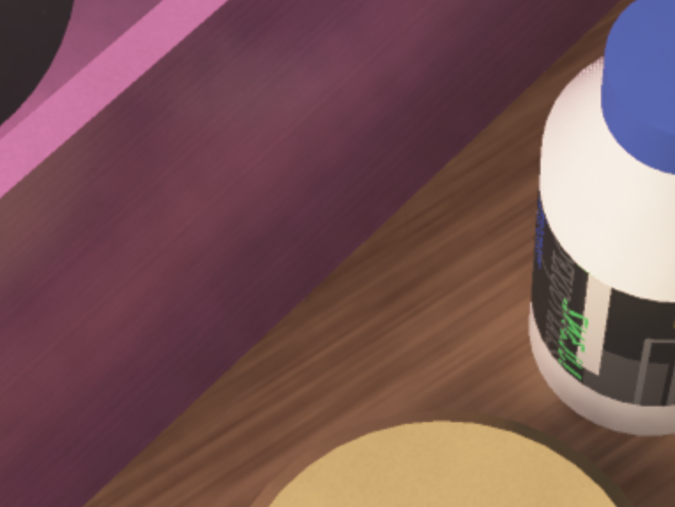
Quick one: depth of the spot at pixel column 60, row 69? Tell me briefly. Answer: 49.9 cm or so.
Is it the case that the spot at pixel column 500, row 308 lies farther from the camera than the bottle at column 667, row 214? Answer: yes
What's the camera's distance to the spot at pixel column 555, row 36? Tell me briefly. Answer: Looks like 48.8 cm.
Determine whether the spot at pixel column 4, row 465 is positioned farther from the camera than the spot at pixel column 53, row 106. Answer: yes
Is it more than 20 cm from the camera to the spot at pixel column 301, row 223? Answer: yes
Not the pixel distance, the real one: how far is the bottle at column 667, row 214 from the spot at pixel column 555, row 36? Tell me briefly. Answer: 11.0 cm
